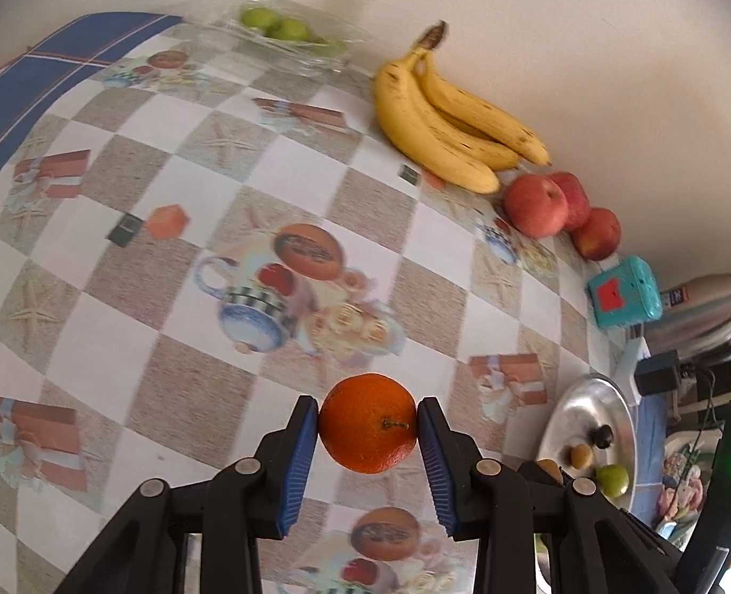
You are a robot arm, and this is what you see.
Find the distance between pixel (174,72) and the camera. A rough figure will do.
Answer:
roughly 24 centimeters
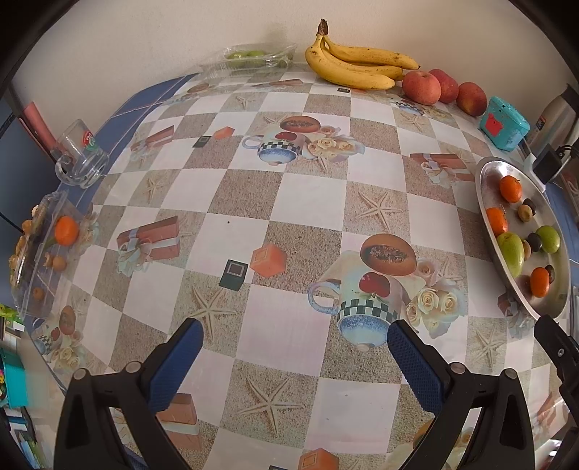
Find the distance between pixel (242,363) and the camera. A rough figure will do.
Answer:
roughly 15 centimeters
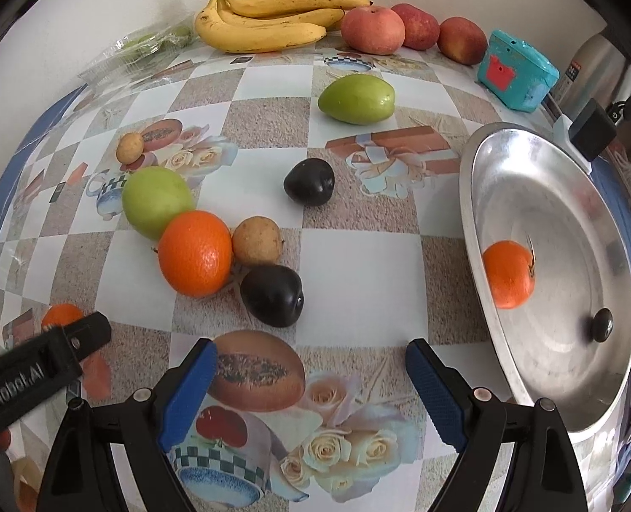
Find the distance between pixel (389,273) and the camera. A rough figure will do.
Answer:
roughly 13 centimeters
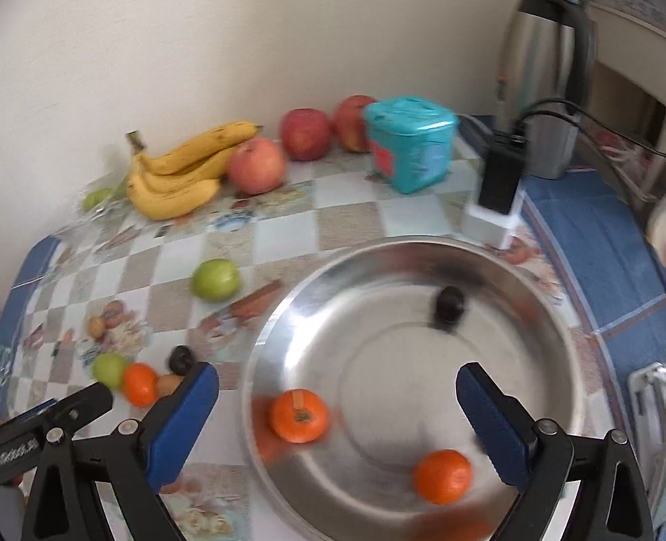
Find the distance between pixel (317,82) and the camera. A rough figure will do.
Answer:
roughly 37 centimeters
